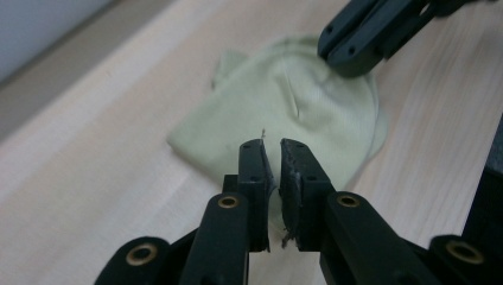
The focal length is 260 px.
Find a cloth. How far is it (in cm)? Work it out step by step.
Position in the image: (280, 97)
Edges: (216, 75), (356, 171)
Size in the image = √((356 - 216)² + (171 - 75)²) = 170 px
Real size ≈ 9.5 cm
Distance from the camera = focal length · real size / size in the image = 260 · 9.5 / 170 = 14.5 cm
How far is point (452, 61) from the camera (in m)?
0.17
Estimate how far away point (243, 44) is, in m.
0.17
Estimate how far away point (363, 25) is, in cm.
10.7
